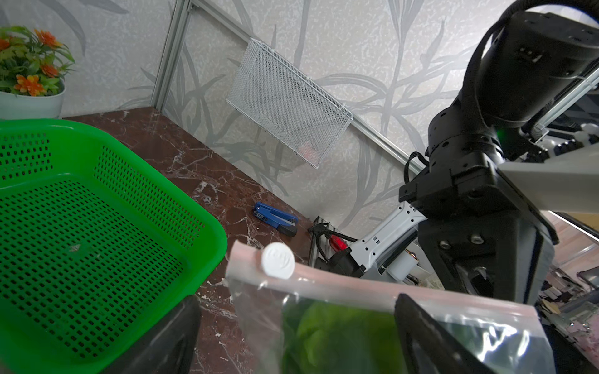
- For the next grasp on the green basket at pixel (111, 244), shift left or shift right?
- left
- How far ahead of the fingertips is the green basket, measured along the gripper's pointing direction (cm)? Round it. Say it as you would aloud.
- twenty-two centimetres
